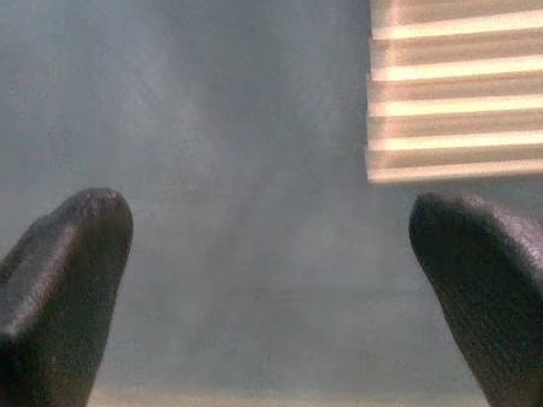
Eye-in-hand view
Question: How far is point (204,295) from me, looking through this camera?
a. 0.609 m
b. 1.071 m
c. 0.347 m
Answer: a. 0.609 m

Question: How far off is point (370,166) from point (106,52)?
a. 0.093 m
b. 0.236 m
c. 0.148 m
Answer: b. 0.236 m

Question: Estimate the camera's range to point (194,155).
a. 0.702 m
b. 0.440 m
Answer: b. 0.440 m

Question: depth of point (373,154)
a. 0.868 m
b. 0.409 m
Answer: b. 0.409 m

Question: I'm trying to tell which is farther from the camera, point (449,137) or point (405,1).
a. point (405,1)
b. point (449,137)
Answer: b. point (449,137)

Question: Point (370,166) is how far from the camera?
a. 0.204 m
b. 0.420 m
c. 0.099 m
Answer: b. 0.420 m

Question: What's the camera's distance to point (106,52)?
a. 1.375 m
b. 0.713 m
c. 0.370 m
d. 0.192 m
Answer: c. 0.370 m

